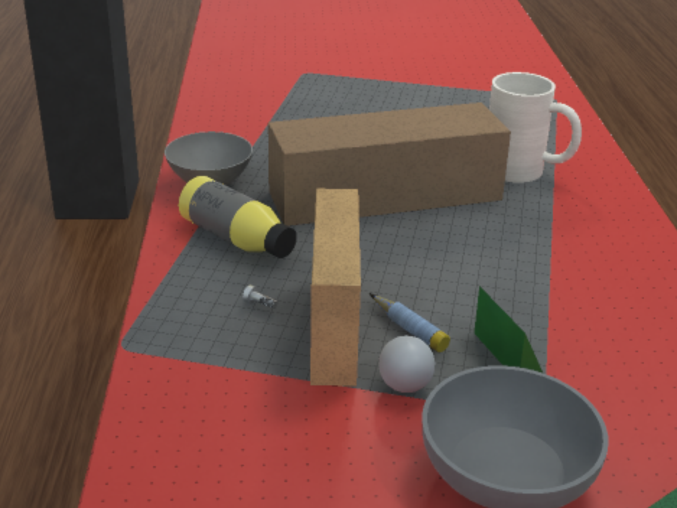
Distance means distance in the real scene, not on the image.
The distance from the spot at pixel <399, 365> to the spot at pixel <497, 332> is 0.100 metres.
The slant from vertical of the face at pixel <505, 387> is 18°.
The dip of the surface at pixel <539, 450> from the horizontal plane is 0°.
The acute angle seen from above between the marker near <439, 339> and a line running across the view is 50°.
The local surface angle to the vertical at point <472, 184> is 0°.
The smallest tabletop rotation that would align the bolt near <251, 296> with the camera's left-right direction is 33°.
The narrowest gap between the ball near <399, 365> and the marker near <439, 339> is 0.027 metres.
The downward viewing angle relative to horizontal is 32°.
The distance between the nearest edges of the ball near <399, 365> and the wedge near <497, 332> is 0.063 metres.
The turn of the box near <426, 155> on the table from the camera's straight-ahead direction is 74°.
